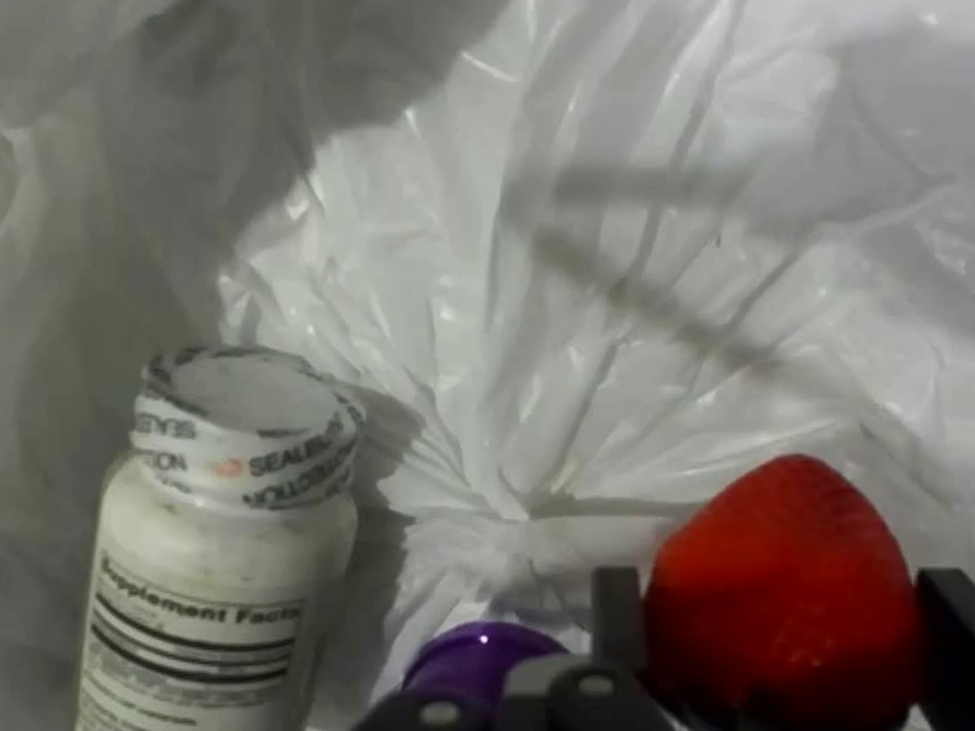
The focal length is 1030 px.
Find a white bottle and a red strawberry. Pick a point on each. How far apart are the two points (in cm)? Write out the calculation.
White bottle: at (198, 640), depth ≈ 18.1 cm
Red strawberry: at (794, 575), depth ≈ 15.3 cm
Gap in the image plane ≈ 10.0 cm
Depth gap = 18.1 − 15.3 = 2.8 cm
Distance = √(gap in the image plane² + depth gap²) = √(10.0² + 2.8²) = 10.4 cm
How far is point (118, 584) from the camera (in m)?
0.18
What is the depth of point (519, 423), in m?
0.20
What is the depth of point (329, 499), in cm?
18.6
